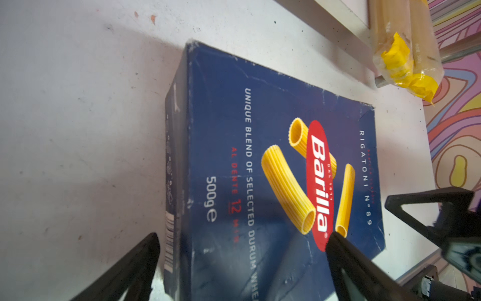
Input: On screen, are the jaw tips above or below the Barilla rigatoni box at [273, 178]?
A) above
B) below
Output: B
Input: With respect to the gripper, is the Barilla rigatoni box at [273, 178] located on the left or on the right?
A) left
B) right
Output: B
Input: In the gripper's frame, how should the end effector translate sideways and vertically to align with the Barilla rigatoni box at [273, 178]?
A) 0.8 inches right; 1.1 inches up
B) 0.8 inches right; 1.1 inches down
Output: A
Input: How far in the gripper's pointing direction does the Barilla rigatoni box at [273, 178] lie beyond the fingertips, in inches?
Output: 0.8 inches.
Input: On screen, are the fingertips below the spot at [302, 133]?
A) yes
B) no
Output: A
